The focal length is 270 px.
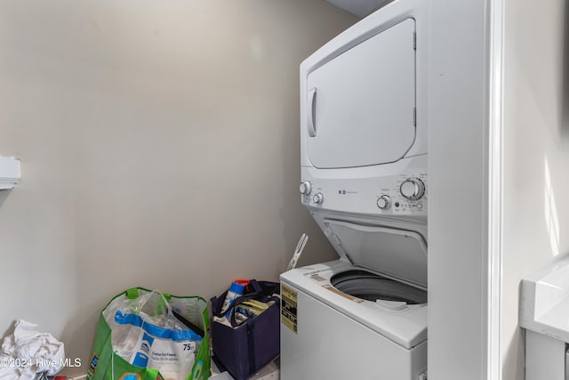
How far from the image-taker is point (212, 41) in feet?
6.14

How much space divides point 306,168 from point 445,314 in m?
1.03

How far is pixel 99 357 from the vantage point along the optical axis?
1.42 meters

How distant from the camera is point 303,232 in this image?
2.30 m

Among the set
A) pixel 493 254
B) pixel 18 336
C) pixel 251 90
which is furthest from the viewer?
pixel 251 90

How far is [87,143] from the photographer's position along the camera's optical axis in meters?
1.54

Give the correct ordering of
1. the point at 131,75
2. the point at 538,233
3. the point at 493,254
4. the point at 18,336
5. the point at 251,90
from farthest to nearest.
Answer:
the point at 251,90
the point at 131,75
the point at 18,336
the point at 538,233
the point at 493,254

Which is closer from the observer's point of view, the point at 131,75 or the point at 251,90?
the point at 131,75

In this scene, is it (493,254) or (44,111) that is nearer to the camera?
(493,254)

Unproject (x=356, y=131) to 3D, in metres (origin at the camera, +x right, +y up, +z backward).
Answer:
(0.34, 0.28, -1.29)

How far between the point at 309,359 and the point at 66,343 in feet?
4.38

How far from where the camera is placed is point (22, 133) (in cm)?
140

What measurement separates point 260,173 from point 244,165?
0.44 feet

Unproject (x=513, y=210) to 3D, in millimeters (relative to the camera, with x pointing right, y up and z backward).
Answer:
(631, -56, -754)

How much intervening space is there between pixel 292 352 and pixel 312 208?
78cm

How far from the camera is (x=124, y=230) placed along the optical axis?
1637mm

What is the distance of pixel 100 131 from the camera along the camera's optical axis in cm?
156

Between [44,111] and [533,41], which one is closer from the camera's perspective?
[533,41]

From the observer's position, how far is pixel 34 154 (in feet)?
4.66

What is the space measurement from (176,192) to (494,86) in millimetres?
1671

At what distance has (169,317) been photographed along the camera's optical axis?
157 cm

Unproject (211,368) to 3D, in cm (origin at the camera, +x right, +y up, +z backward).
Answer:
(-43, -105, -161)

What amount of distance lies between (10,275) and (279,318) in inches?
55.9
